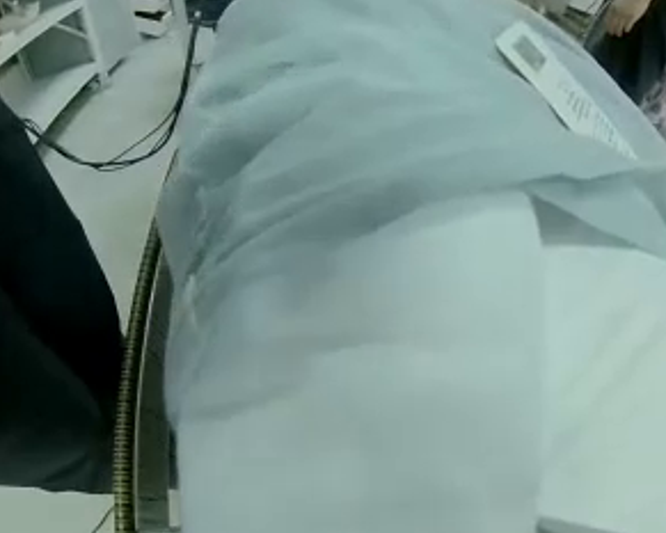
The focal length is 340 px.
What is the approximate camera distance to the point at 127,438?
235 mm

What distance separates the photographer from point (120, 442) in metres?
0.23

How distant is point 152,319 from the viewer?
30.5 cm

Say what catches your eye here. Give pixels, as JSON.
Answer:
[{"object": "bunched pillowcase", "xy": [349, 108]}]

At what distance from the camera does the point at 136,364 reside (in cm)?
27.4
